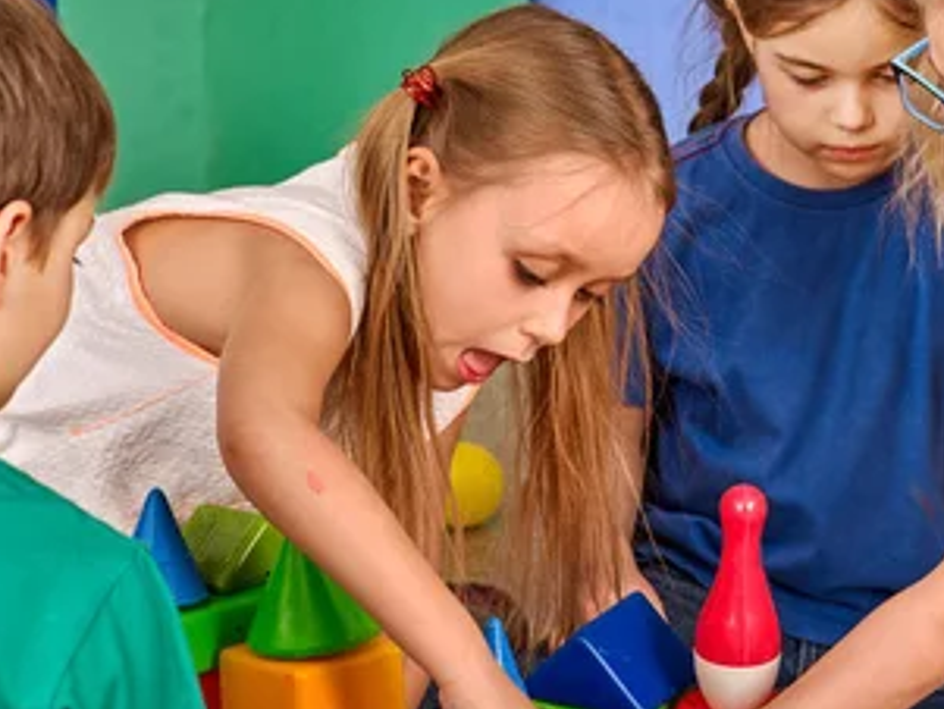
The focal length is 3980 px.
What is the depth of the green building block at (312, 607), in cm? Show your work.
Opposite edges: (280, 546), (380, 635)
Actual size ≈ 7.6 cm
Size in the image = √((380 − 280)² + (635 − 546)²) = 134 px
Distance from the camera = focal length × actual size ÷ size in the image = 3980 × 7.6 ÷ 134 = 225.7 cm
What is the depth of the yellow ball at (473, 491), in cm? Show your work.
Opposite edges: (473, 441), (473, 531)
Actual size ≈ 7.6 cm
Size in the image = 531 − 441 = 90 px
Distance from the camera = focal length × actual size ÷ size in the image = 3980 × 7.6 ÷ 90 = 336.1 cm
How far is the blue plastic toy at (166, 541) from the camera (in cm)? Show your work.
Opposite edges: (146, 494), (196, 607)
Actual size ≈ 7.2 cm
Size in the image = √((196 − 146)² + (607 − 494)²) = 124 px
Distance from the camera = focal length × actual size ÷ size in the image = 3980 × 7.2 ÷ 124 = 231.1 cm
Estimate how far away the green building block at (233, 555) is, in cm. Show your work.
Opposite edges: (185, 542), (283, 542)
Actual size ≈ 6.0 cm
Size in the image = 283 − 185 = 98 px
Distance from the camera = focal length × actual size ÷ size in the image = 3980 × 6.0 ÷ 98 = 243.7 cm
